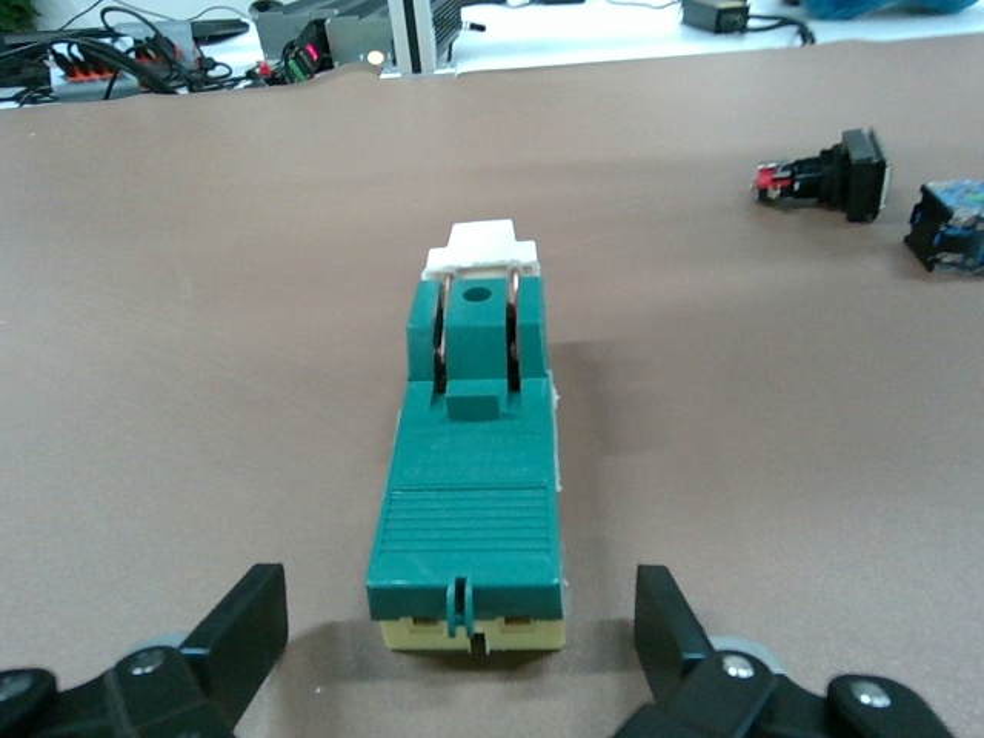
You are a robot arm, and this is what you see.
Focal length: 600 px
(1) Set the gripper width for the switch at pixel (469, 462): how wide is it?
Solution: 4.4 cm
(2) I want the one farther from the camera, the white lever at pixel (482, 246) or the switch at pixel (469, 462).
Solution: The white lever
